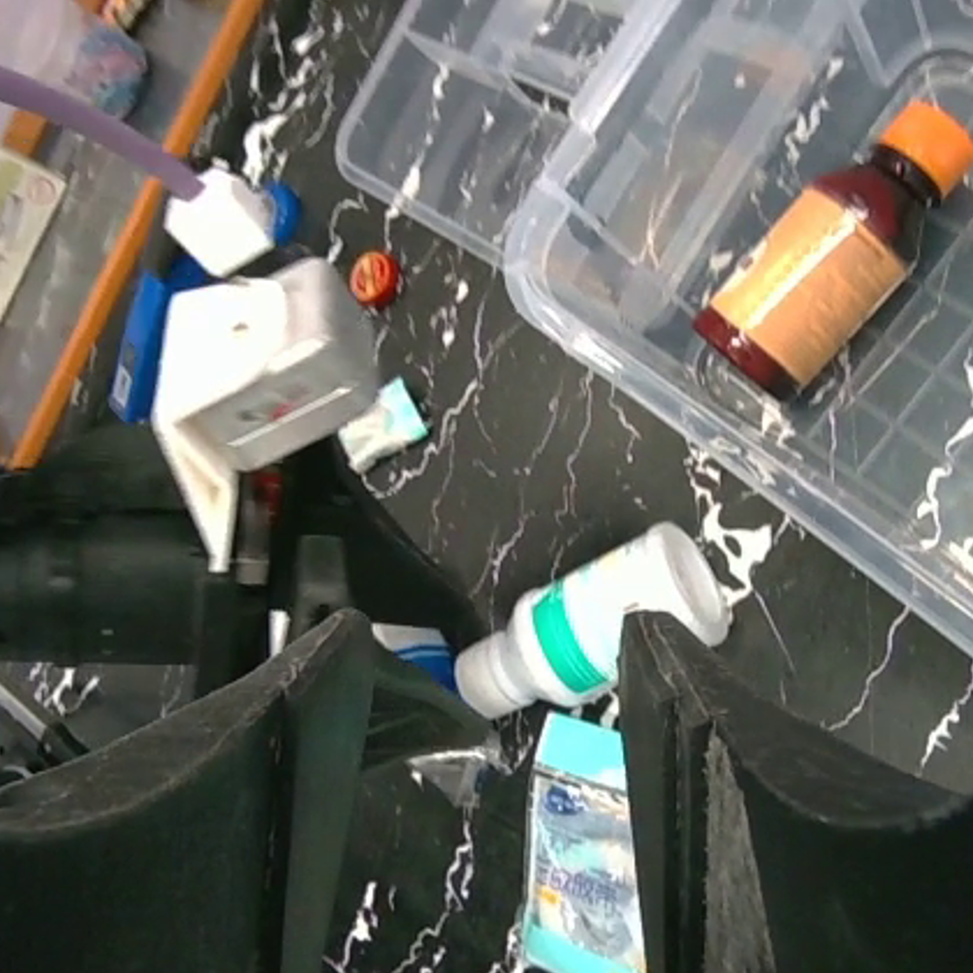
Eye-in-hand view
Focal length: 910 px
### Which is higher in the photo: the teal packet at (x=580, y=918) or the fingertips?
the fingertips

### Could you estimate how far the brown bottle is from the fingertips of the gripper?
roughly 20cm

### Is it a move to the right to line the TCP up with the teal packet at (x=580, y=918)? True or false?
true

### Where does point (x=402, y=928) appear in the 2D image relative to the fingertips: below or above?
below

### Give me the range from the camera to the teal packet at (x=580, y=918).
roughly 33cm

